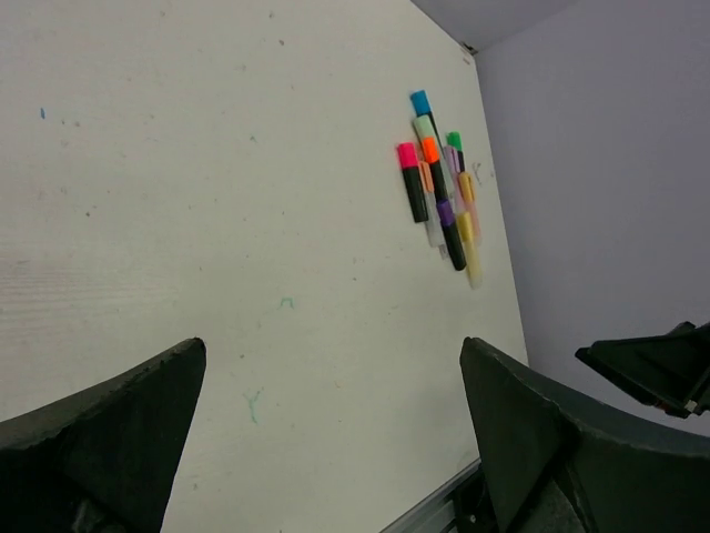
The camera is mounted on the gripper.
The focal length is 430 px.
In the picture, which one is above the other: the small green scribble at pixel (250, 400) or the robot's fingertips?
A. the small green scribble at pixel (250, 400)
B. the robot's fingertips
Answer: B.
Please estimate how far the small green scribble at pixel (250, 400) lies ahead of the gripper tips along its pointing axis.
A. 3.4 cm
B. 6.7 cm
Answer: B.
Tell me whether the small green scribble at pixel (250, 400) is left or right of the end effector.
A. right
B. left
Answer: B.
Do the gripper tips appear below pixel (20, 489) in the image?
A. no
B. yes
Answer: A.
